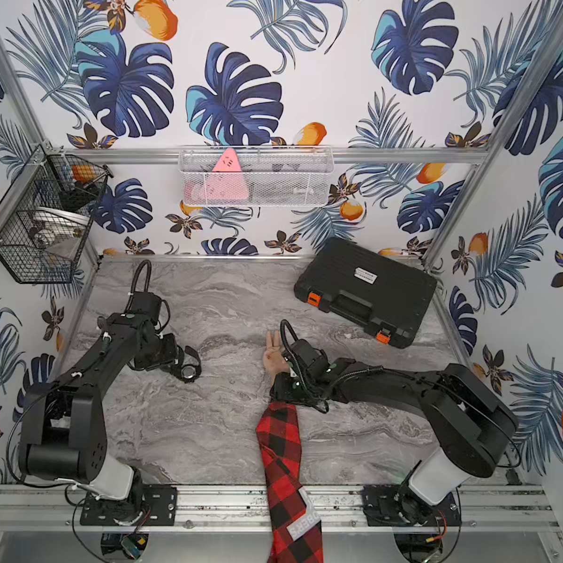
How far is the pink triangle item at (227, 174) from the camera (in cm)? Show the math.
Edges: (227, 148), (227, 200)
True size ≈ 13.3 cm
Size in pixels = 200 - 148 = 52 px
Focal length ≈ 350 px
Distance from the camera = focal length × true size / size in pixels = 350 × 13.3 / 52 = 89.5 cm
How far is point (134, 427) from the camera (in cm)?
87.3
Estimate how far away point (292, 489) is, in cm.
75.1
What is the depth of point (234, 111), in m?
0.876
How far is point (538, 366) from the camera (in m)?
0.796
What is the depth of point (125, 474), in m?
0.646
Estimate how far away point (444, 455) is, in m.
0.499
